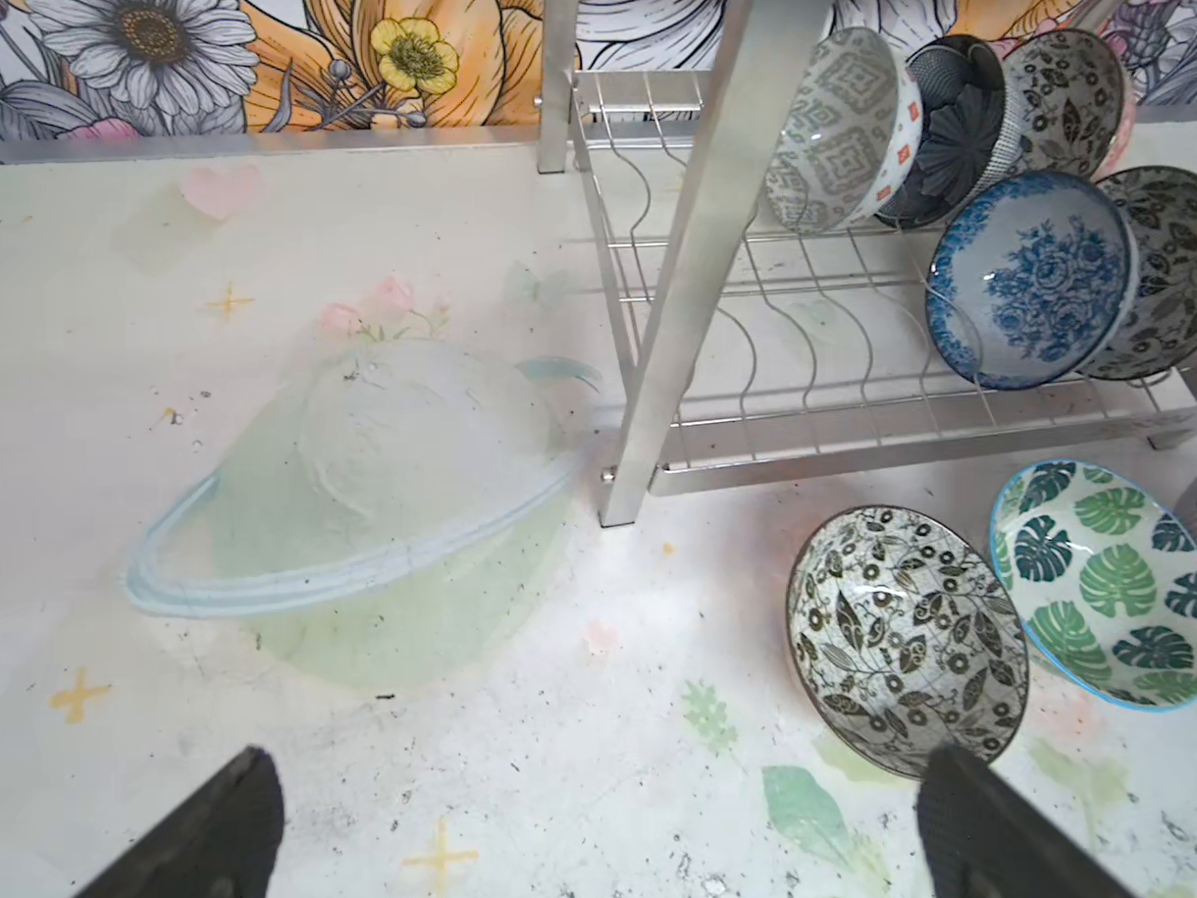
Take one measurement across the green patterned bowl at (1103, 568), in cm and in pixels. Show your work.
Physical size ≈ 10.0 cm
Edge pixels: (1046, 656), (1171, 513)
Size in pixels = sqrt((1171 - 1046)^2 + (656 - 513)^2) = 190 px
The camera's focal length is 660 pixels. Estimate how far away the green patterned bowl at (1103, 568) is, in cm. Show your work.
Distance from the camera = focal length * physical size / size in pixels = 660 * 10.0 / 190 = 34.7 cm
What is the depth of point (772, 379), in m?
0.437
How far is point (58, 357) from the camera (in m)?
0.389
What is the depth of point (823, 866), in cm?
31.4
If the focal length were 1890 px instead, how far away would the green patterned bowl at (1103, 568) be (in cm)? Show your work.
Distance from the camera = focal length * physical size / size in pixels = 1890 * 10.0 / 190 = 99.5 cm
